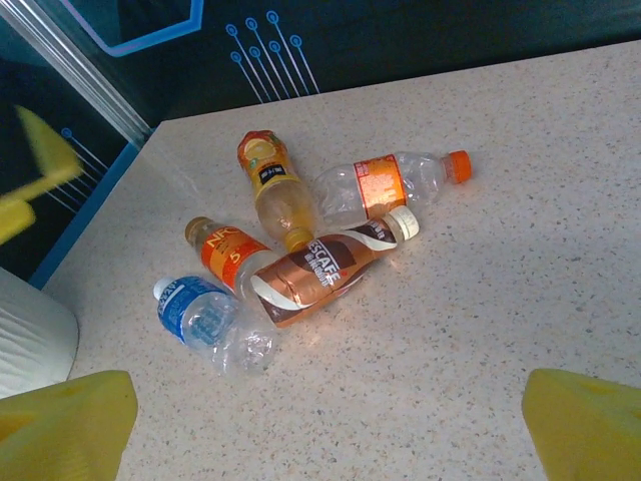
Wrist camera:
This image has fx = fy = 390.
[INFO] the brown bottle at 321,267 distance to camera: 34.2 cm.
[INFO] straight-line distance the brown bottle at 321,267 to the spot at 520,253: 17.2 cm.
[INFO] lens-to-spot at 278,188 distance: 41.8 cm.
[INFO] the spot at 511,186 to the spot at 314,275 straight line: 20.9 cm.
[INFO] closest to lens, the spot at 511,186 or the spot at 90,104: The spot at 511,186.
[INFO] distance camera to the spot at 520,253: 33.5 cm.
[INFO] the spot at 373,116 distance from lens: 52.4 cm.
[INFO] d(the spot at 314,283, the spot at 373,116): 28.3 cm.
